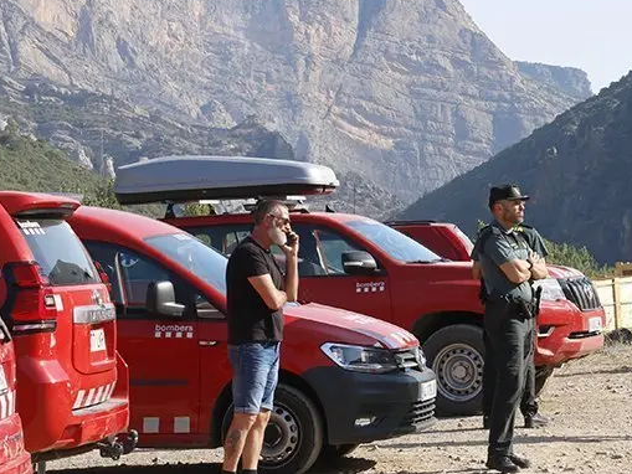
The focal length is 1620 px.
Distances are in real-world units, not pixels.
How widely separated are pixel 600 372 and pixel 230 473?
9731mm

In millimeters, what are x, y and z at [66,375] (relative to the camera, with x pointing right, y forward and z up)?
(-1278, 8353, -709)

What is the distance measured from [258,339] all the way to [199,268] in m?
1.77

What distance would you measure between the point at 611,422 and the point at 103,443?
587 cm

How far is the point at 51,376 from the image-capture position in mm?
8214

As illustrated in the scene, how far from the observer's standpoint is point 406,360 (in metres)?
10.7

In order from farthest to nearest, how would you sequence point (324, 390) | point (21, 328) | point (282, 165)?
point (282, 165) → point (324, 390) → point (21, 328)

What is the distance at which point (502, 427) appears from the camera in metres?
10.4

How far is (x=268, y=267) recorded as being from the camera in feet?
31.0

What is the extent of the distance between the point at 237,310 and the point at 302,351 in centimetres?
111

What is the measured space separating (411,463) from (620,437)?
6.54 ft

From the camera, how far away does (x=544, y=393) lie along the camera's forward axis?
1635 cm

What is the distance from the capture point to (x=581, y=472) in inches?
412

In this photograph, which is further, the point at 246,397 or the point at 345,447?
the point at 345,447

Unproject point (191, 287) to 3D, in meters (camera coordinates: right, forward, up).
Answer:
(-0.82, 10.70, -0.33)

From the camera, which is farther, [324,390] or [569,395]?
[569,395]

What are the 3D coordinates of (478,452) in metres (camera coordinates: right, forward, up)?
(1.17, 11.66, -1.55)

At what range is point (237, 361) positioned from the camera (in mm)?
9390

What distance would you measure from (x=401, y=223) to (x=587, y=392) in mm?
3338

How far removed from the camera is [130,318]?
1068cm

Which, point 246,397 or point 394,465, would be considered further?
point 394,465

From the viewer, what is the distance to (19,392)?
8.17 metres

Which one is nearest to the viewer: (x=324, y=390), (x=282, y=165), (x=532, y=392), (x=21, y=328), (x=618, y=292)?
(x=21, y=328)
